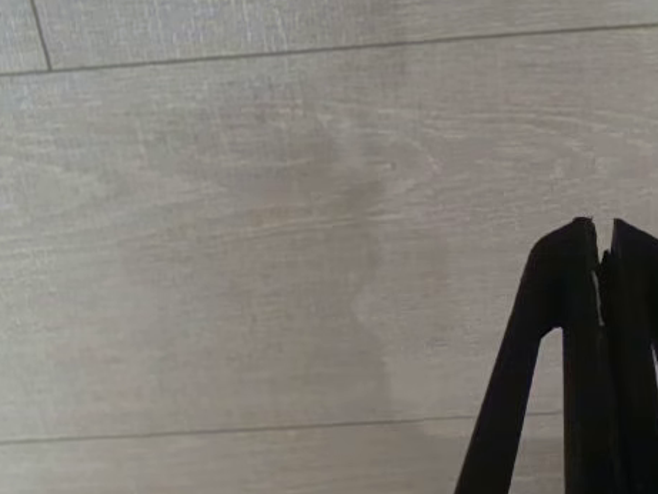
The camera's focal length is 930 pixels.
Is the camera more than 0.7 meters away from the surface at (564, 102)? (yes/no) No
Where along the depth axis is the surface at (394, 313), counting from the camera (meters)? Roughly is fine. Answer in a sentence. The surface at (394, 313) is at a depth of 0.47 meters.
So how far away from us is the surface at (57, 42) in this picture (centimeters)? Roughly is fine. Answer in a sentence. From the lens, the surface at (57, 42) is about 46 centimeters away.
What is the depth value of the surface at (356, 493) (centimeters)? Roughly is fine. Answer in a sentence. The distance from the camera to the surface at (356, 493) is 51 centimeters.
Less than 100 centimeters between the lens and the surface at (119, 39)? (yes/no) Yes
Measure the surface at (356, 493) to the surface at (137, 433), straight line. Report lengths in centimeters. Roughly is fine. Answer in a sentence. A string stretched from the surface at (356, 493) to the surface at (137, 433) would measure 12 centimeters.
